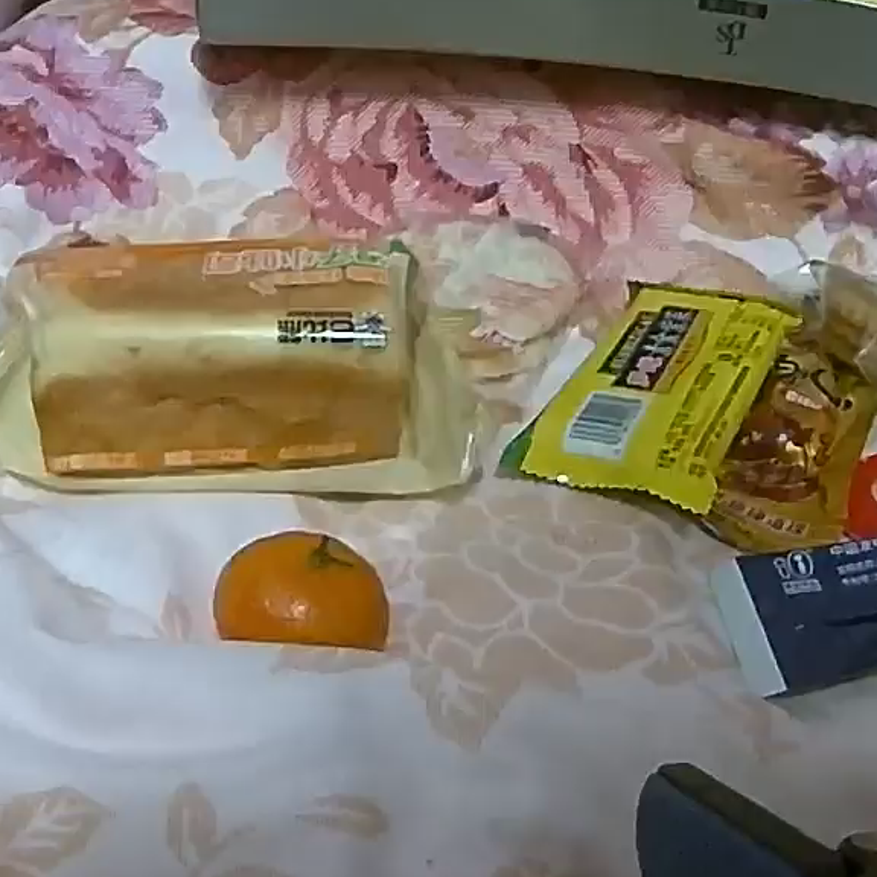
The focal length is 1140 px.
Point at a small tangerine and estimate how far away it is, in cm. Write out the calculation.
Location: (303, 593)
Opposite edges: (299, 646), (306, 530)
Apparent size = sqrt((306 - 299)**2 + (646 - 530)**2) = 116 px
True size ~ 2.7 cm
Depth = focal length * true size / apparent size = 1140 * 2.7 / 116 = 26.5 cm
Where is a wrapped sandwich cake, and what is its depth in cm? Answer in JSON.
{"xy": [220, 384], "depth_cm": 29.9}
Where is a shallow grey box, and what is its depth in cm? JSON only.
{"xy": [653, 26], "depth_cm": 36.0}
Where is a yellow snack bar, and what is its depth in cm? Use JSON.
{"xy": [653, 392], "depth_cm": 32.3}
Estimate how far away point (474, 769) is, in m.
0.219
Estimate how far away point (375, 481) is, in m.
0.302
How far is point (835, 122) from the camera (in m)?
0.378
